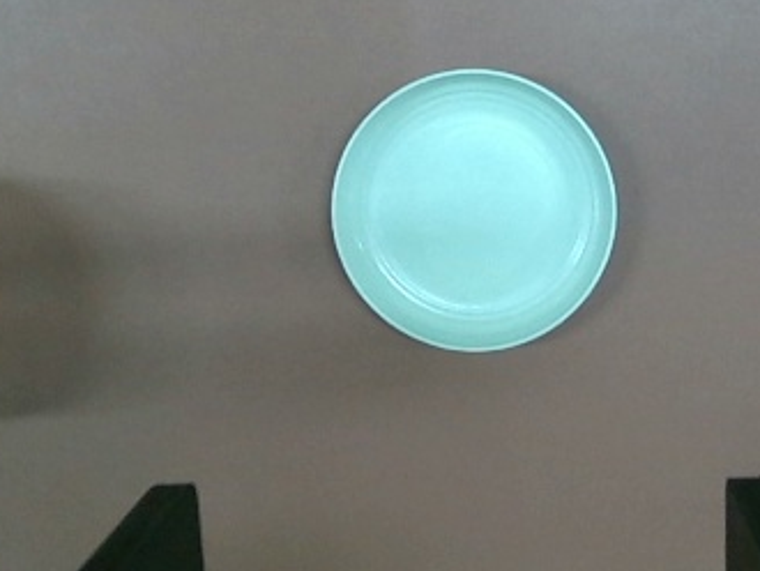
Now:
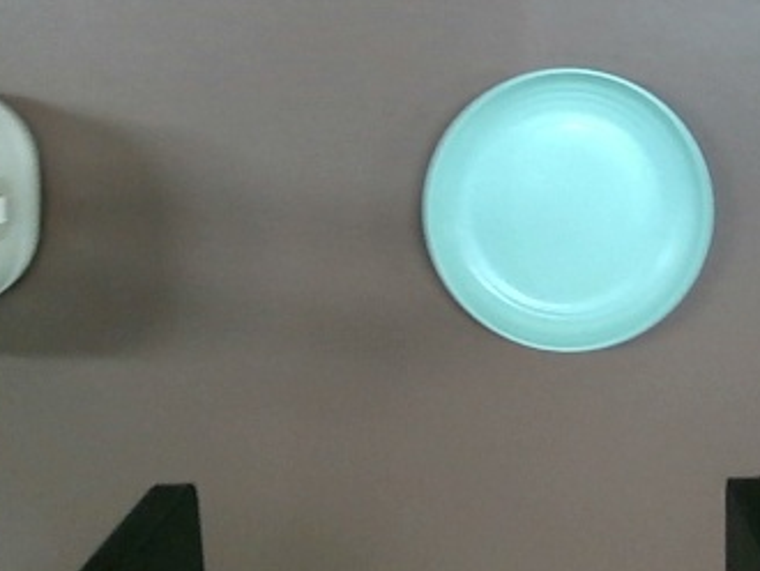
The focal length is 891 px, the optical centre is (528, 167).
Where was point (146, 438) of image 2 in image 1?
[90, 490]
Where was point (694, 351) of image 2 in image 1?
[620, 333]
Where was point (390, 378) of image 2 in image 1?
[324, 399]
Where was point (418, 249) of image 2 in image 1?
[334, 268]
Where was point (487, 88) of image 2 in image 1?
[381, 100]
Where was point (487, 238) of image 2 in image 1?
[400, 248]
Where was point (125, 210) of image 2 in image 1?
[38, 266]
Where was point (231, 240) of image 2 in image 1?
[148, 282]
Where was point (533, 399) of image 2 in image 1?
[468, 401]
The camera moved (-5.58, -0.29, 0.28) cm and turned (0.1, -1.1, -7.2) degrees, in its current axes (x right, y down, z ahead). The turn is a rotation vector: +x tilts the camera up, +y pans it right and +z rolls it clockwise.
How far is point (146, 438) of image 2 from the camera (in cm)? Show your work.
In image 1: (90, 490)
Lens distortion: small
With the camera's turn undone = (90, 490) rotated by (-0.1, 1.1, 7.2) degrees = (74, 433)
Parallax in x = 74 − 146 = -72 px
Pixels from centre = 74 − 528 = -454 px
Depth = (focal length × move right − pixels from centre × move ahead) / parallax = (891 × (-5.58) − (-454) × 0.28) / (-72) = (-4971.78 − (-127.12)) / (-72) = -4844.66 / (-72) = 67.3 cm
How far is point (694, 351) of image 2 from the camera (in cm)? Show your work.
In image 1: (620, 333)
Lens distortion: small
With the camera's turn undone = (620, 333) rotated by (-0.1, 1.1, 7.2) degrees = (616, 346)
Parallax in x = 616 − 694 = -78 px
Pixels from centre = 616 − 528 = 88 px
Depth = (focal length × move right − pixels from centre × move ahead) / parallax = (891 × (-5.58) − 88 × 0.28) / (-78) = (-4971.78 − 24.64) / (-78) = -4996.42 / (-78) = 64.1 cm
